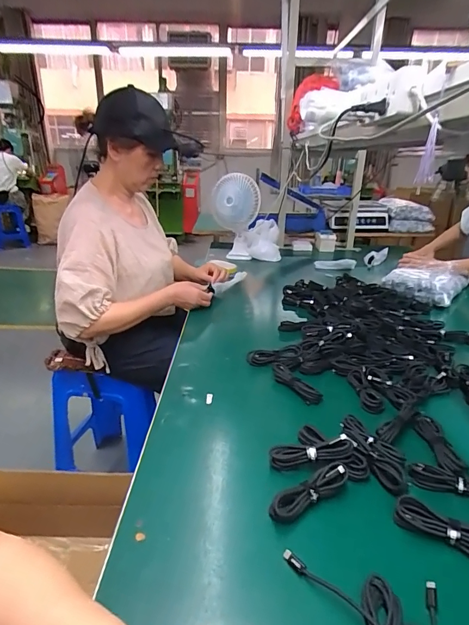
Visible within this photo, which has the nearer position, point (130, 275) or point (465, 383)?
point (465, 383)

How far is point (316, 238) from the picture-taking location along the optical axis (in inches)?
71.97

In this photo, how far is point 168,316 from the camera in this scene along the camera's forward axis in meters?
1.16

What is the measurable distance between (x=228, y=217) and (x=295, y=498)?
1.24 meters

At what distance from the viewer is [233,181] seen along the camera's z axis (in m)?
1.46

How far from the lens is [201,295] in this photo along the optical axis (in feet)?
3.36

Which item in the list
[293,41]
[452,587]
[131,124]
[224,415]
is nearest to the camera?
[452,587]

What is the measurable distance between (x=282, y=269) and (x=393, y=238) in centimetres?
74.3

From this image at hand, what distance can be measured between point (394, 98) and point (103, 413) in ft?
5.12

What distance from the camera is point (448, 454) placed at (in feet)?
1.73

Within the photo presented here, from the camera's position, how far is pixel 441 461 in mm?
524

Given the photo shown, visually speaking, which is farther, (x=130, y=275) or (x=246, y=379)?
(x=130, y=275)

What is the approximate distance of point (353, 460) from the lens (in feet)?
1.66

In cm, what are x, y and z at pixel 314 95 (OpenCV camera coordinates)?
(21.4, -57.8, 100.6)

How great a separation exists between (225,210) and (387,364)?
96.5 centimetres

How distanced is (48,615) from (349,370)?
611 mm

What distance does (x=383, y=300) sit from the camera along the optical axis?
1.11 meters

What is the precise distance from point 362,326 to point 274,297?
2.304 ft

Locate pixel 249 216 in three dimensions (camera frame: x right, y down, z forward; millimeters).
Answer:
(58, -374, 1469)

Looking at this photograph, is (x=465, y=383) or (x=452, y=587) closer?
(x=452, y=587)

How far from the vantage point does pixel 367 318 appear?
3.156ft

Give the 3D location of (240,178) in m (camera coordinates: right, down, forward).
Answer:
(0.024, -0.518, 1.457)

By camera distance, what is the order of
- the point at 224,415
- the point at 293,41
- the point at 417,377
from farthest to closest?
the point at 293,41 → the point at 417,377 → the point at 224,415
